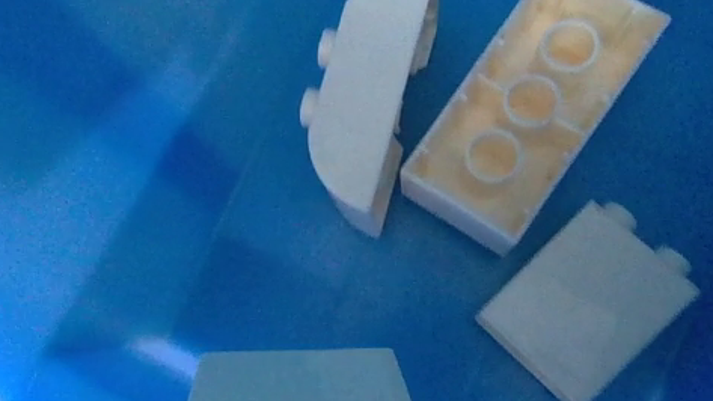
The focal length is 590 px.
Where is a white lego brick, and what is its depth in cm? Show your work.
Position in the image: (596, 294)
Endpoints: (524, 367), (646, 246)
Span in pixels = √((646 - 524)² + (367 - 246)²) = 172 px
Physical span ≈ 3.9 cm
Depth = focal length × physical span / span in pixels = 590 × 3.9 / 172 = 13.4 cm
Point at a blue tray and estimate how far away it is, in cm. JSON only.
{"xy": [59, 159], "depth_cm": 10.5}
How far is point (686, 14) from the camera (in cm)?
15.5
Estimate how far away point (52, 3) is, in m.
0.09
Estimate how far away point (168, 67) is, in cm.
12.4
